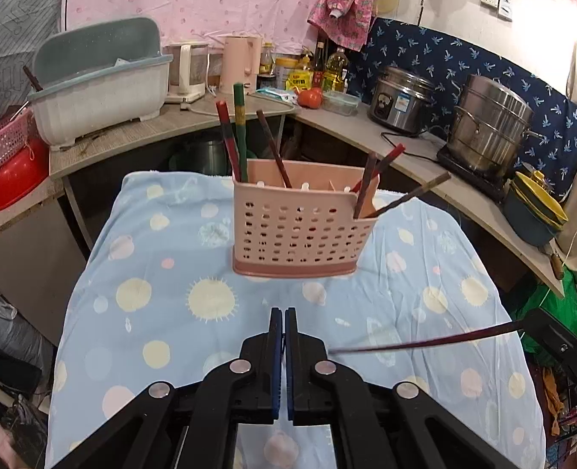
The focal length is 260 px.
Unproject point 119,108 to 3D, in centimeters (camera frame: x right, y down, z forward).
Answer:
(-43.4, -33.3, 52.3)

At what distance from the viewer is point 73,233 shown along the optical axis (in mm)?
544

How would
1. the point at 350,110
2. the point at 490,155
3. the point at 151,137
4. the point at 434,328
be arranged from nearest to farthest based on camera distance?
the point at 434,328 < the point at 151,137 < the point at 490,155 < the point at 350,110

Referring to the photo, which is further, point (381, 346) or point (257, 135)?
point (257, 135)

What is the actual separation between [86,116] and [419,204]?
2.738ft

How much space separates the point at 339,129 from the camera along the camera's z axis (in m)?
0.829

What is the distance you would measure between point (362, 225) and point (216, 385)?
0.293m

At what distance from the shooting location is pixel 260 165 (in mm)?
318

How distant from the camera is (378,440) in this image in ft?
0.148

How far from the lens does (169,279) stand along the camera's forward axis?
0.331 metres

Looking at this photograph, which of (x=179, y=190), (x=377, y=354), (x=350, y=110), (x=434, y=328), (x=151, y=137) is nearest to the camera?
(x=377, y=354)

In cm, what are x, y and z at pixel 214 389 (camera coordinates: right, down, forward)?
(-2.1, 4.4, 6.4)

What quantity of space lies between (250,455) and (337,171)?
349 millimetres

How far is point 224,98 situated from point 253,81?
15.0 centimetres

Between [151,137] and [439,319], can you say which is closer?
[439,319]

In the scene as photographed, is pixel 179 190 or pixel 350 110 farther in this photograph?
pixel 350 110

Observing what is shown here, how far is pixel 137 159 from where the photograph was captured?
2.721 ft

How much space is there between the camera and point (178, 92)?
29.68 inches

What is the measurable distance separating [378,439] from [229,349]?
0.857ft

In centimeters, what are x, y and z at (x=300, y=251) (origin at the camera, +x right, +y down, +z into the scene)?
(1.6, 2.2, 34.1)

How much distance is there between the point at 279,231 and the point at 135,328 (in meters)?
0.216

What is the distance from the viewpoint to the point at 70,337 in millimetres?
230

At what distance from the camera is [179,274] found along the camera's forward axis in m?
0.340
